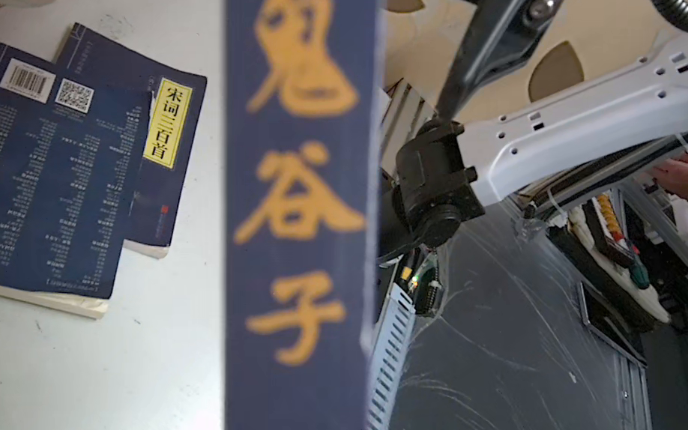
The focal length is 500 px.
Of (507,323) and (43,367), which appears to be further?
(507,323)

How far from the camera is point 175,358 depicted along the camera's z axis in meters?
0.371

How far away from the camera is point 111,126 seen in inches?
15.43

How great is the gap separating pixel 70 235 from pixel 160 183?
0.091 m

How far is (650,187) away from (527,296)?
70.1 cm

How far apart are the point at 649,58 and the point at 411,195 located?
0.221m

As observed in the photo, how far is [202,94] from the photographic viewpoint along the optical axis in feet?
1.553

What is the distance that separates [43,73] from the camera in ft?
1.237

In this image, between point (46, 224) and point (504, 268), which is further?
point (504, 268)

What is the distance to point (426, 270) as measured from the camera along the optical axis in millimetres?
601

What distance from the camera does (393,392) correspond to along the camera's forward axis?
0.493m

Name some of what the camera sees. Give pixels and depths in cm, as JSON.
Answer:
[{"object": "labelled navy book", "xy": [167, 129], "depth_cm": 44.2}]

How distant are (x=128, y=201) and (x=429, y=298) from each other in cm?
35.2

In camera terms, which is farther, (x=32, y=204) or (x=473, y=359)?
(x=473, y=359)

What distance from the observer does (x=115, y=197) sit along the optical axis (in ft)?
1.215

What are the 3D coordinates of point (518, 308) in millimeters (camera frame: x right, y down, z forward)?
(227, 116, 698)

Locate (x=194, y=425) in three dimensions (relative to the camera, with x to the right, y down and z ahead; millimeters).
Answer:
(-111, 145, 359)

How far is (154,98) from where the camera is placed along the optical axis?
424 millimetres
